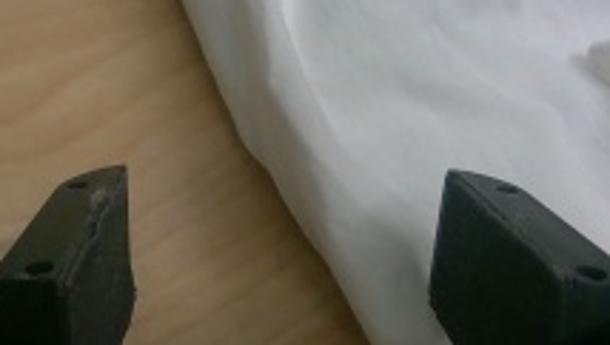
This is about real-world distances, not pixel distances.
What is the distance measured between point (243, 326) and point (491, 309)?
0.174ft

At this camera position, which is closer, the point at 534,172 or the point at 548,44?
the point at 534,172

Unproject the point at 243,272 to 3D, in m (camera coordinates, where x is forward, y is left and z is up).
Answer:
(0.129, 0.013, -0.021)

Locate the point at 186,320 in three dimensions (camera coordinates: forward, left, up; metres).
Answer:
(0.120, 0.024, -0.029)

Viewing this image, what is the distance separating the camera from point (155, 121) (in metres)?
0.143

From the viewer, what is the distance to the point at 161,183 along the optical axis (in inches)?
5.29

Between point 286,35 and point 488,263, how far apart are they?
6.4 cm

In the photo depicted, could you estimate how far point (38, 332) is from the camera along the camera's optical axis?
68mm

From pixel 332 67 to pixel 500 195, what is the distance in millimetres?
67

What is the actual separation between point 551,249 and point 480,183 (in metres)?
0.021

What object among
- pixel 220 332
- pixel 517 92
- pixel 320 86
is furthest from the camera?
pixel 517 92

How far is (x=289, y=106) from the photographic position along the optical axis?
0.120 meters

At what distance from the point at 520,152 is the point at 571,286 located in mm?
91

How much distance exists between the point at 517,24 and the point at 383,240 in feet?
0.332

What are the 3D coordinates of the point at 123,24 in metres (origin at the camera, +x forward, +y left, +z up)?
(0.155, 0.046, 0.038)

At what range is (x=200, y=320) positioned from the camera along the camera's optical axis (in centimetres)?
12.1

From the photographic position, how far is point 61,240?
7.5 cm

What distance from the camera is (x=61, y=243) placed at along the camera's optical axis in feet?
0.246

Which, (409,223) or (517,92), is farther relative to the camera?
(517,92)

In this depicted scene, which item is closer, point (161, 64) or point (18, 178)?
point (18, 178)

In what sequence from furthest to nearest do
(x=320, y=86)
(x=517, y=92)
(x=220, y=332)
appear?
1. (x=517, y=92)
2. (x=320, y=86)
3. (x=220, y=332)

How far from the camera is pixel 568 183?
161 mm

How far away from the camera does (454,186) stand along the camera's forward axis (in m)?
0.099
